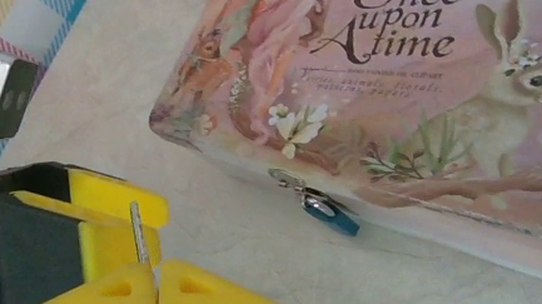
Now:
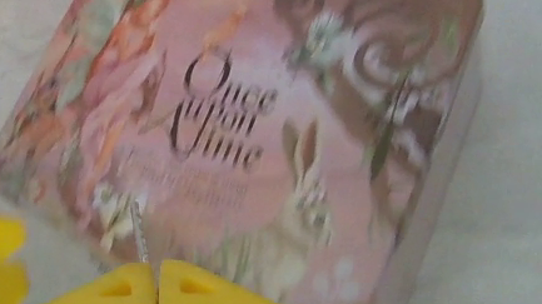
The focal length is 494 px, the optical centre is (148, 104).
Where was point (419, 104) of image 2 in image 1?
out of view
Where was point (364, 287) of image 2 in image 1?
out of view
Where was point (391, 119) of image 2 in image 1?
out of view
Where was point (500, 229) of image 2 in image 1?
out of view
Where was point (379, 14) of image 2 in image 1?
out of view
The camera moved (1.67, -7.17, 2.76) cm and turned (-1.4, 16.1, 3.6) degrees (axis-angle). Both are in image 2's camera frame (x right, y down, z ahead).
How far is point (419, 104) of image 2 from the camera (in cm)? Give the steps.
In image 1: out of view, so can't triangulate
Depth by eye ≈ 19.3 cm
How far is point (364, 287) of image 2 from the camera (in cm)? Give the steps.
In image 1: out of view, so can't triangulate
Depth by eye ≈ 17.7 cm
